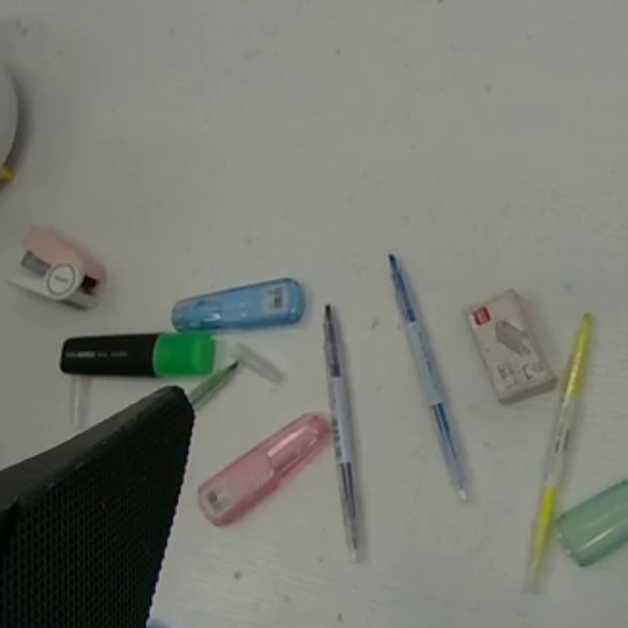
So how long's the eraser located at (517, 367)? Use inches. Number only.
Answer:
2.2
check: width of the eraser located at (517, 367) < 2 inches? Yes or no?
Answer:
Yes
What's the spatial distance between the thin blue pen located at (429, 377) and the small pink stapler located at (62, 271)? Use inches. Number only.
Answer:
9.7
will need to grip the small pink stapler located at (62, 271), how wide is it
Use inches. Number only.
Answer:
1.5
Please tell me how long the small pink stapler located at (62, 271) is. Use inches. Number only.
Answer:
2.4
